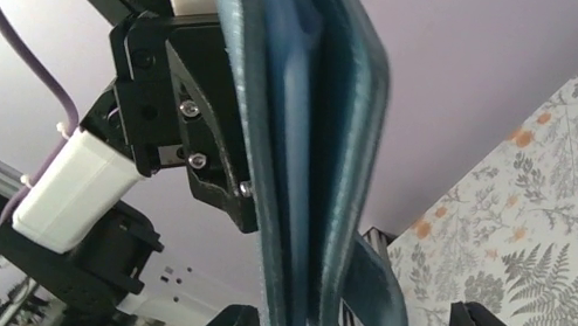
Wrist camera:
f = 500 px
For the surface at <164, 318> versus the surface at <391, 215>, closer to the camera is the surface at <164, 318>.
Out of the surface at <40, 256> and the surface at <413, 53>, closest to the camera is the surface at <40, 256>.
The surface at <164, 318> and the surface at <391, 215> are 46.5 centimeters apart.
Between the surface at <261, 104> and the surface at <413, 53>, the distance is 68.8 centimeters.
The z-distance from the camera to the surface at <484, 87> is 74.0 centimeters.
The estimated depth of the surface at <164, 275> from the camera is 51.5 centimeters.
